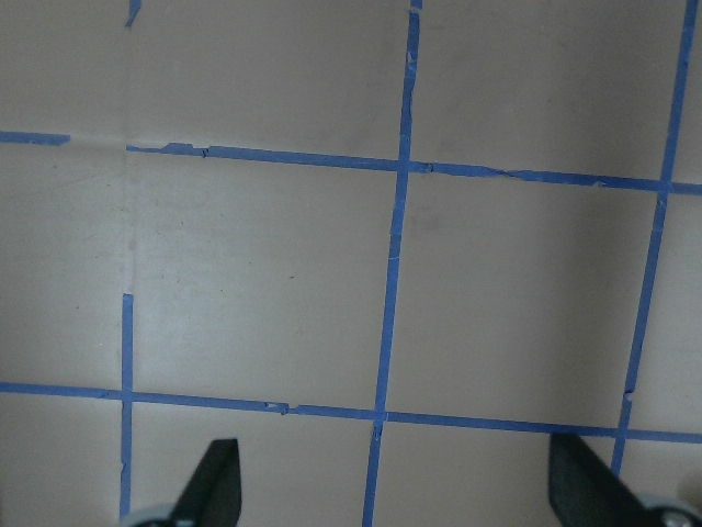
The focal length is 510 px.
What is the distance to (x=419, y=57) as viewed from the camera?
44.9cm

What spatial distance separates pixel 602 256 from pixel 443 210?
155 mm

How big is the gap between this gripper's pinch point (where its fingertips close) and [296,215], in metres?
0.33

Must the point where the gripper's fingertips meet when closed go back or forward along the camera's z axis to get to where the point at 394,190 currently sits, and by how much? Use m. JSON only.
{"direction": "forward", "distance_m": 0.307}

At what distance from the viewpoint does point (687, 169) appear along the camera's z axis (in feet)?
1.51

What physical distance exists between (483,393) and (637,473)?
179mm

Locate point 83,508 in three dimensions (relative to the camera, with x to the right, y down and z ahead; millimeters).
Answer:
(-275, 250, 517)

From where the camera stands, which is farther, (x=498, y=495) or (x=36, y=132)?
(x=498, y=495)

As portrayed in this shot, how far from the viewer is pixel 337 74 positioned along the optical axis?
451 millimetres

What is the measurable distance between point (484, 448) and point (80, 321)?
0.41 metres

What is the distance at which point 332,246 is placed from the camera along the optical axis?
1.558 ft

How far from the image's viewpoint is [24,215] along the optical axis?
18.58 inches

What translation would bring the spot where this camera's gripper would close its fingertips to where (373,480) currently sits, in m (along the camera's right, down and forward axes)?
(0.008, 0.159, 0.351)

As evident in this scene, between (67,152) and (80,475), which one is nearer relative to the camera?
(67,152)

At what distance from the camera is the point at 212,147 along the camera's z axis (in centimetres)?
46.2

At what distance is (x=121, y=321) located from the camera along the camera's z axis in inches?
19.16

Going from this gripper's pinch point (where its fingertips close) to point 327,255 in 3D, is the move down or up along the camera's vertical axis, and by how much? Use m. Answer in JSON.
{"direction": "up", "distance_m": 0.065}

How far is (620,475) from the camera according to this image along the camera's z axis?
0.51 meters

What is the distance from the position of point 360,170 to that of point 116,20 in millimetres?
250

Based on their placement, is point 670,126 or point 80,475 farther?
point 80,475

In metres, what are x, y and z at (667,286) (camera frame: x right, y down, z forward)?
(0.295, 0.021, 0.478)

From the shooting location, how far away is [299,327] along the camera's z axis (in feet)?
1.60

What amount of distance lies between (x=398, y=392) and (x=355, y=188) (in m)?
0.20

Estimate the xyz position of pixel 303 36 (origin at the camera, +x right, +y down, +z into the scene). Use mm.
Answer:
(-44, -198, 447)

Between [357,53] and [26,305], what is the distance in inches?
15.29
